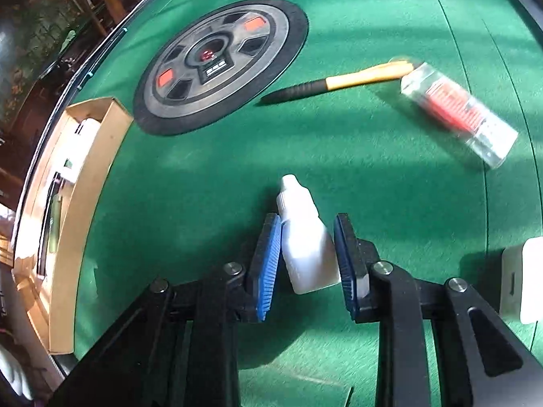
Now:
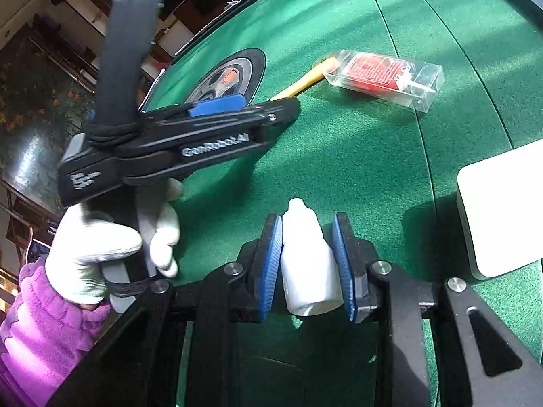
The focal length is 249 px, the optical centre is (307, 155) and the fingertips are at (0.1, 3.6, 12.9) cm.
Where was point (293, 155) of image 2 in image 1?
[353, 161]
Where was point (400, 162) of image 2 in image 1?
[465, 209]
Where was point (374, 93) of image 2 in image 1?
[451, 127]
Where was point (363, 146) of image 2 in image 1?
[432, 179]
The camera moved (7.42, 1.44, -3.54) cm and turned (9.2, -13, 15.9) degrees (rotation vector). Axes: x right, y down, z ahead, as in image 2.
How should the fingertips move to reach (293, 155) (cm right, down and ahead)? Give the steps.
Match in image 1: (353, 161)
Lens distortion: small
Without the rotation = (353, 161) rotated by (-9.2, 13, -15.9) degrees = (421, 181)
Shift in x = 421 - 293 = 128 px
Pixels from centre = 421 - 307 = 114 px
Depth = (focal length × move right - pixels from centre × move ahead) / shift = (249 × 7.42 - 114 × (-3.54)) / 128 = (1847.58 - (-403.56)) / 128 = 2251.14 / 128 = 17.6 cm
Right of the camera = (x - centre x) × depth / focal length = (293 - 307) × 17.6 / 249 = -1.0 cm
Down from the camera = (y - centre y) × depth / focal length = (155 - 155) × 17.6 / 249 = 0.0 cm
From the fingertips = (right, down, depth) - fingertips = (-1.0, 0.0, 17.6) - (0.1, 3.6, 12.9) = (-1.1, -3.6, 4.7) cm
If I closed now, would that point be between the fingertips? no
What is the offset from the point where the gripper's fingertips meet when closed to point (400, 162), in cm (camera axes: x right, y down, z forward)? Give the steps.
Match in image 1: (465, 209)
Lens distortion: too large to triangulate
Depth ≈ 12.9 cm
Right of the camera ≈ 5.0 cm
Down from the camera ≈ 0.4 cm
From the fingertips = (right, down, depth) - fingertips = (5.0, 0.4, 12.9) - (0.1, 3.6, 12.9) = (4.9, -3.2, 0.0) cm
If I closed now, would that point be between the fingertips? no
